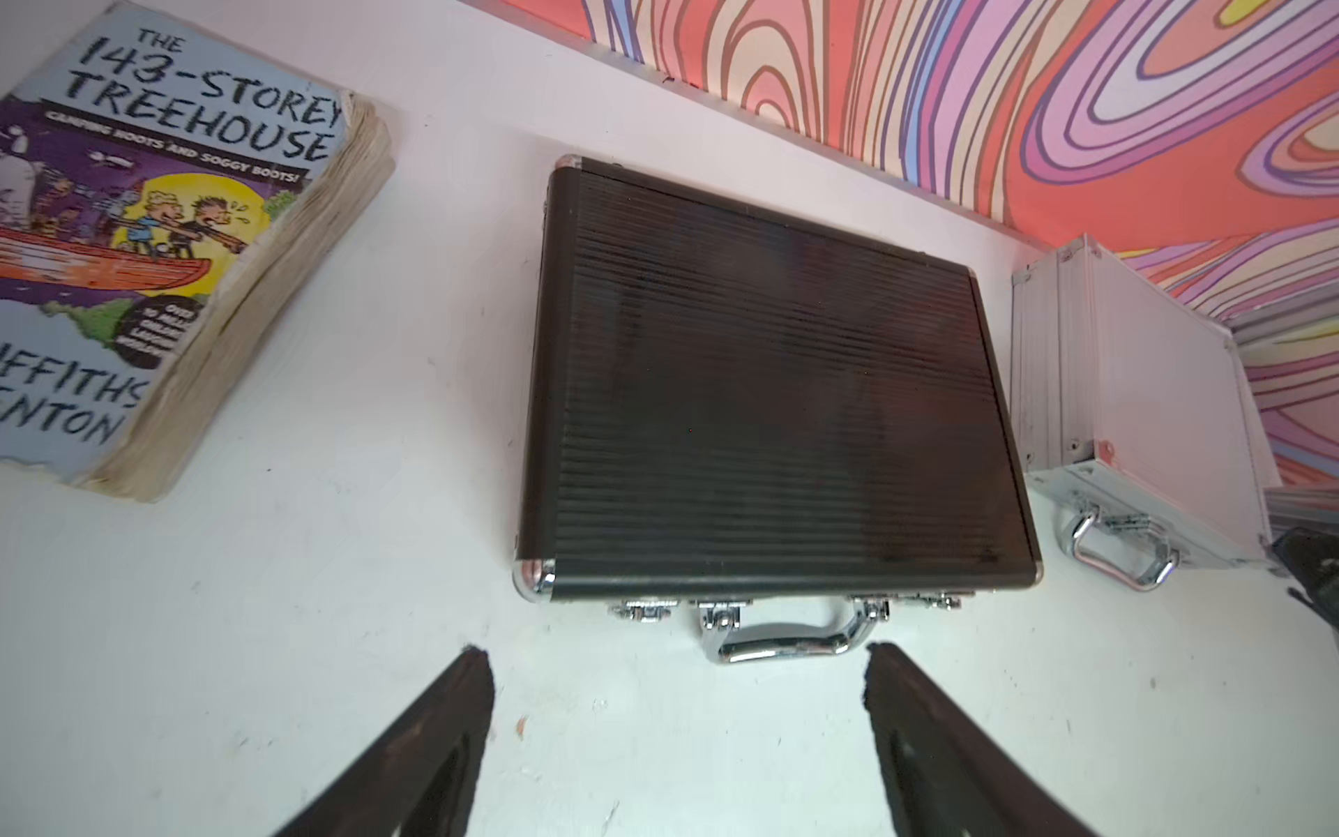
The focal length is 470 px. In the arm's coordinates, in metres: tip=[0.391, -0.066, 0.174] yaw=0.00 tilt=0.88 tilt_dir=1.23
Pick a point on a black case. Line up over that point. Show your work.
Black case: pixel (769, 443)
Spot straight below the gripper: (553, 627)
Error right in the picture ≈ 0.091 m
Error up in the picture ≈ 0.081 m
Picture right, in the arm's axes = (cos(yaw), sin(yaw)) = (cos(0.00), sin(0.00)) = (1.000, 0.000)
Picture up, in the arm's axes = (-sin(yaw), cos(yaw)) = (0.000, 1.000)
Move = error right × picture right + error up × picture up = 0.091 × (1.000, 0.000) + 0.081 × (0.000, 1.000) = (0.091, 0.081) m
New position = tip + move = (0.391, -0.066) + (0.091, 0.081) = (0.482, 0.015) m
Length of the move = √(0.091² + 0.081²) = 0.122 m
Lined up before the move (within 0.02 m)? 0.122 ≥ 0.02, so no
